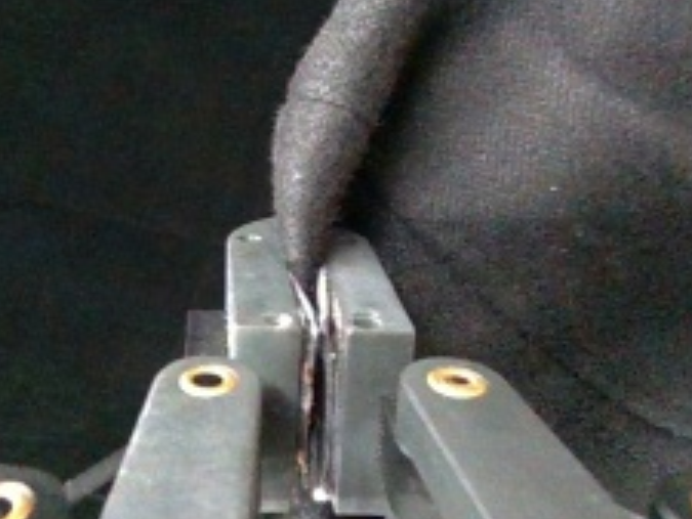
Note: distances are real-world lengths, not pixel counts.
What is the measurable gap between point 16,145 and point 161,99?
0.266 m

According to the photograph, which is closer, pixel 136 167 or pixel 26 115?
pixel 26 115

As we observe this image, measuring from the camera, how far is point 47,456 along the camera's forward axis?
1302 mm

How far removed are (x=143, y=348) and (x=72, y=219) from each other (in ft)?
1.024

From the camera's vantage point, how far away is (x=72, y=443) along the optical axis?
1319 mm

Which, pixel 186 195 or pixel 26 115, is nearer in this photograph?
pixel 26 115

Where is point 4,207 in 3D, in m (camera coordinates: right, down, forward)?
(-0.599, -0.091, 1.092)

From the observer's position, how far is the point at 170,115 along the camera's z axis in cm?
117.8

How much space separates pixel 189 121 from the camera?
1199 mm

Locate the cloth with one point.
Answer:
(628, 142)

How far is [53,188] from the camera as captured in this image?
1.123 m

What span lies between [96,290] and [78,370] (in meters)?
0.174

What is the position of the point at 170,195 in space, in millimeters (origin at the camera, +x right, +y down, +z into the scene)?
(-334, -123, 1232)

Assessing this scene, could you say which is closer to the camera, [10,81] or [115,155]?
[10,81]

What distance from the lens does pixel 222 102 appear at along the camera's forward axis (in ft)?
3.993

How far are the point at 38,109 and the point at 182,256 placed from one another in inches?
15.46

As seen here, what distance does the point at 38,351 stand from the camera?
1216mm

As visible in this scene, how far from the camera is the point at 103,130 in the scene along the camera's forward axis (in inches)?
44.48
